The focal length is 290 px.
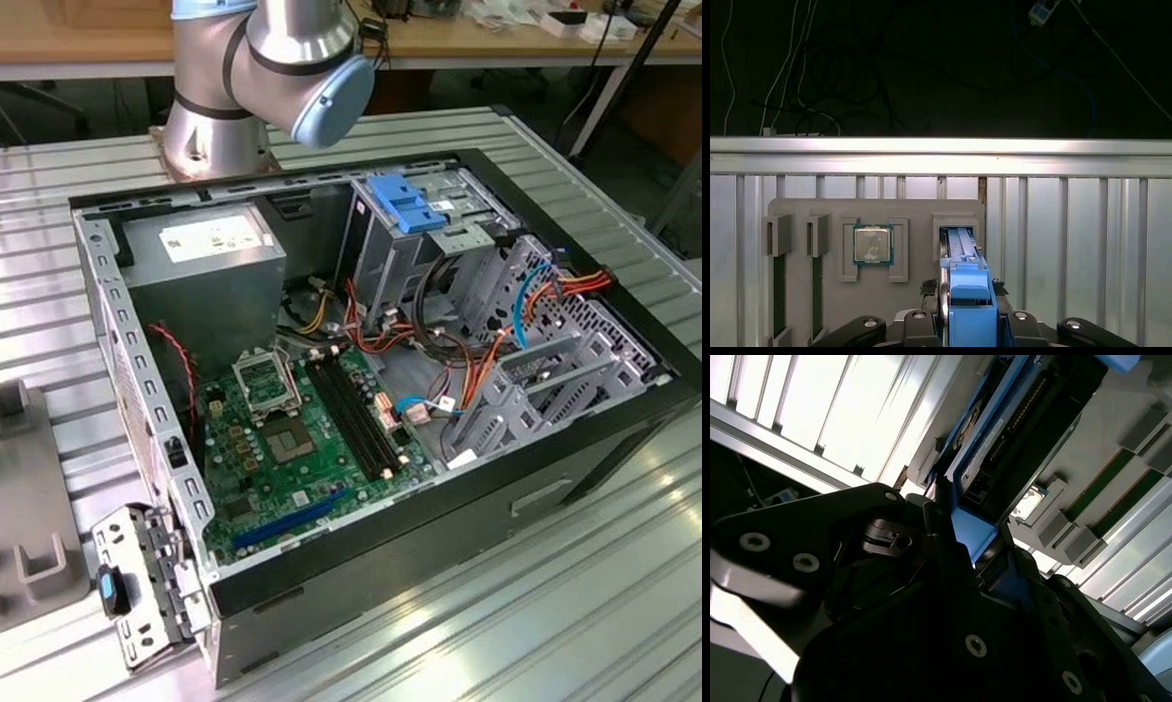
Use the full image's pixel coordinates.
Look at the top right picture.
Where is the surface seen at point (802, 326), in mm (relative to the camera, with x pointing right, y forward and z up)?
(-132, 271, -143)

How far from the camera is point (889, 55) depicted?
110.5 cm

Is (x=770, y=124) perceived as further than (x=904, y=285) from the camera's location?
Yes

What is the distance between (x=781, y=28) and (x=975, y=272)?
52.87 inches

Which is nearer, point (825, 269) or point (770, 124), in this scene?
point (825, 269)

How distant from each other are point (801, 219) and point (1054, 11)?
120.5cm

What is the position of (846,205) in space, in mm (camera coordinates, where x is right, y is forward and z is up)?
(-89, 271, -27)

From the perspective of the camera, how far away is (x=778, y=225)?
0.252 meters

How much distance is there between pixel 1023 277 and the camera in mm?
281

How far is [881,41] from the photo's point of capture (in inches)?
43.42

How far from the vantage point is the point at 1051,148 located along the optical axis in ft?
0.910

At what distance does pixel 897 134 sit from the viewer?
3.664ft

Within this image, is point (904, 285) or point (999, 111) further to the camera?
point (999, 111)

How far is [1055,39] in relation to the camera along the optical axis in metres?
1.091

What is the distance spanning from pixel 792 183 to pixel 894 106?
88.0 cm

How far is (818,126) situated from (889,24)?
48.3 centimetres

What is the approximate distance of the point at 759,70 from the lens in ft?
3.708
